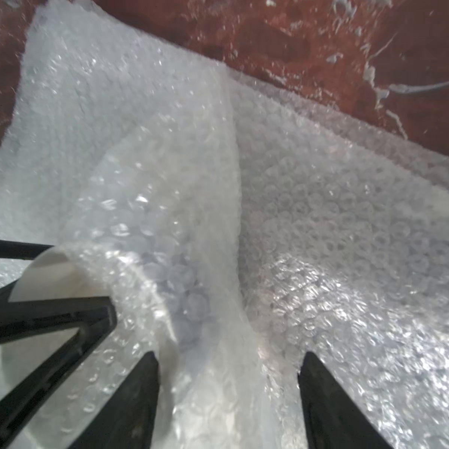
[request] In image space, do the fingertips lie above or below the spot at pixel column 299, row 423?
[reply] above
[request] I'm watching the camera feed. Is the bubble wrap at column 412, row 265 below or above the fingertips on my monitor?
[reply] above
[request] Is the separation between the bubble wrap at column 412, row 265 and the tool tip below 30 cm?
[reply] yes
